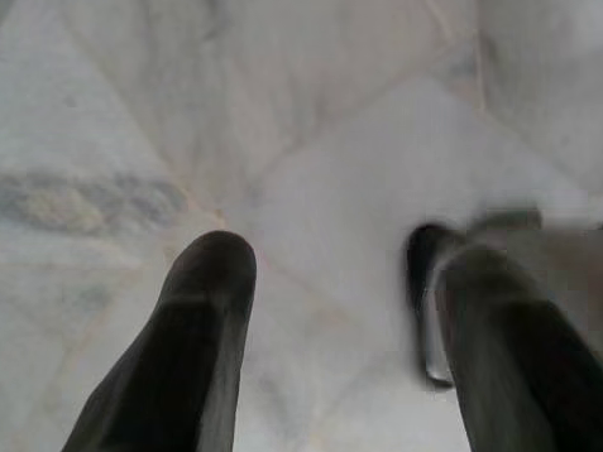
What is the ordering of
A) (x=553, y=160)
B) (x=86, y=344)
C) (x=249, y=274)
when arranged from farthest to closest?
(x=86, y=344) → (x=553, y=160) → (x=249, y=274)

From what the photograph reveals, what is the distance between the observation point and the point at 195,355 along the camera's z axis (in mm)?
63

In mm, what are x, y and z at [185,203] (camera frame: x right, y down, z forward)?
(-143, -27, 633)

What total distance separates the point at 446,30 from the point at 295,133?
0.211m

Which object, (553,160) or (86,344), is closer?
(553,160)

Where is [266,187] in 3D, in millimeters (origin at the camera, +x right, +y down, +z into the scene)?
(-43, -46, 625)

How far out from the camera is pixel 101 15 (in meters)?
0.633

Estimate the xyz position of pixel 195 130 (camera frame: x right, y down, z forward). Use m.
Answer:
(-0.129, -0.115, 0.628)

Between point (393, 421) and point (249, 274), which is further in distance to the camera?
point (393, 421)

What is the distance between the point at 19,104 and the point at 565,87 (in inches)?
25.93

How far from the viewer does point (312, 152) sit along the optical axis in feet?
2.027

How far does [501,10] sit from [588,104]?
0.148 meters

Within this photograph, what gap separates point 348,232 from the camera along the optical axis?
620 mm

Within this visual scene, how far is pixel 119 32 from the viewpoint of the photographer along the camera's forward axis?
0.632 m

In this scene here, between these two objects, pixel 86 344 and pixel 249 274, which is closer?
pixel 249 274

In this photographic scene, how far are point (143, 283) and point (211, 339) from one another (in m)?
0.609

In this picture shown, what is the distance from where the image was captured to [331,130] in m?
0.615

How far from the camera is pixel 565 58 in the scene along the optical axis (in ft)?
1.943

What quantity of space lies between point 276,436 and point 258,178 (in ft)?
1.071

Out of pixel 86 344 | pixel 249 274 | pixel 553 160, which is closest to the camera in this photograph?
pixel 249 274

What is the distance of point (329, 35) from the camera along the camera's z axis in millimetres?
611

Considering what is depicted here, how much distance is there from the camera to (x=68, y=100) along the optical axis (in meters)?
0.640

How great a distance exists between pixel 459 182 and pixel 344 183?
0.136 m
